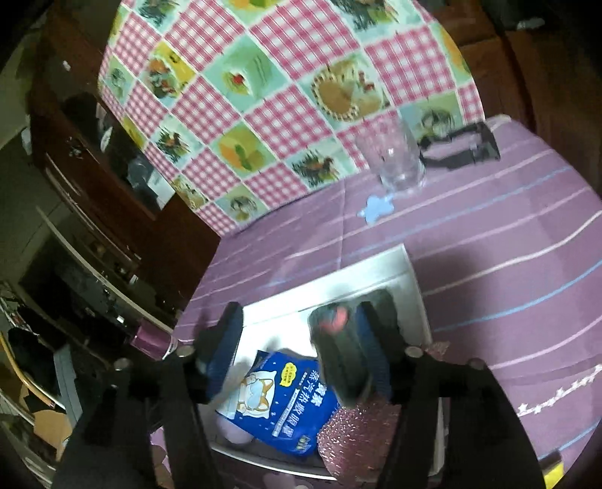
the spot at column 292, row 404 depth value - 0.18 m
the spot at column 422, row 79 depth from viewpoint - 0.26 m
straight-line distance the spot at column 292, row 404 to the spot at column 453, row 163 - 0.36 m
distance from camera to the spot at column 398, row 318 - 0.19 m
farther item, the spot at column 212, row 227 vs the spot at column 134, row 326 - The spot at column 212, row 227
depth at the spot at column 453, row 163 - 0.26 m
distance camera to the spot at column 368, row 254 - 0.28 m
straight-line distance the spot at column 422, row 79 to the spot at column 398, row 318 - 0.36 m
